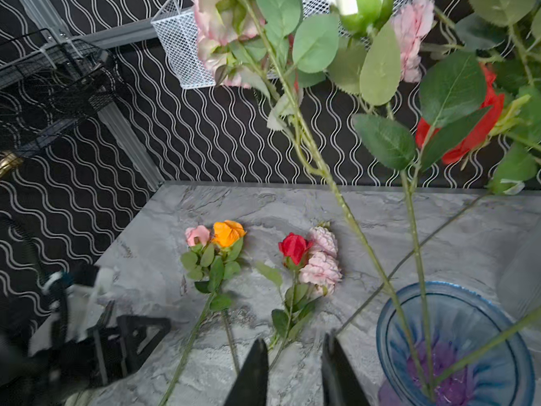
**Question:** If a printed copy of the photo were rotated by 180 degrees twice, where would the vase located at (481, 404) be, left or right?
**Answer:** right

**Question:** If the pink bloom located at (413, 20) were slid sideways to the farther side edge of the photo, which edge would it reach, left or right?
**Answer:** left

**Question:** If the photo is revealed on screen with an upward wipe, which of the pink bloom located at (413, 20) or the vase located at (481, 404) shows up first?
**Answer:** the vase

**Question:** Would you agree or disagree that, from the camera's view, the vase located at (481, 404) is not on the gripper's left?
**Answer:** agree

